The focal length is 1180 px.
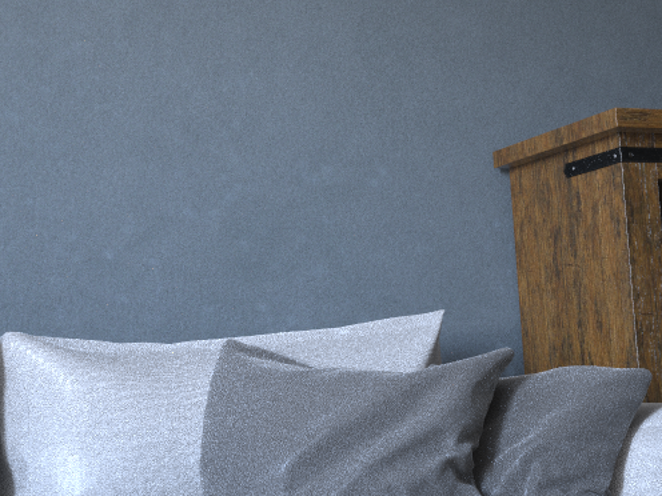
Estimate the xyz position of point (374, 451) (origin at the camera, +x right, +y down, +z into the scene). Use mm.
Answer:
(66, 310, 1797)

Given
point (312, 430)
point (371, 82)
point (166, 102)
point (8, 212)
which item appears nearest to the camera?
point (312, 430)

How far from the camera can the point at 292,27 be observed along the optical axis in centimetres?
260

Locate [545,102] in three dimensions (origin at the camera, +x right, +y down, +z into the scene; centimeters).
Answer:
(51, -35, 285)

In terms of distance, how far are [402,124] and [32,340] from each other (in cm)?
106

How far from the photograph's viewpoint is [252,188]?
2511 millimetres

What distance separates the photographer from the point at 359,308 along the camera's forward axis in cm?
258

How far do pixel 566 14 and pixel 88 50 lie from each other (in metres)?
1.19

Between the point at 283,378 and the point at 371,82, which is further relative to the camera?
the point at 371,82

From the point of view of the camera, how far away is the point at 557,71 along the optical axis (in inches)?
113

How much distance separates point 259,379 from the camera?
6.34 feet

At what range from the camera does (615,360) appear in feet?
7.90

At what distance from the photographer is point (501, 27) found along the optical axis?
111 inches

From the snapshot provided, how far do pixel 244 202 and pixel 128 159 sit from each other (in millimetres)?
261

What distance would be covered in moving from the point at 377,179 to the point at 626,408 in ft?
3.01

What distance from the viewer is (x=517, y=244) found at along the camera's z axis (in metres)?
2.73

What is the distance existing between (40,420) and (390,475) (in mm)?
605

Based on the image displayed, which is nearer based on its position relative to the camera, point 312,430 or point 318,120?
point 312,430

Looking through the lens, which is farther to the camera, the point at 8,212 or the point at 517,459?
the point at 8,212

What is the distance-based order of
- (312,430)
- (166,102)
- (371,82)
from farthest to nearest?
(371,82) > (166,102) > (312,430)

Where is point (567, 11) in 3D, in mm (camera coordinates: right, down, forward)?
(575, -575, 2906)

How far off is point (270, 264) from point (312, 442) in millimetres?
751

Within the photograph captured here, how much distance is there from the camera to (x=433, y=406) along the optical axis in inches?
72.1
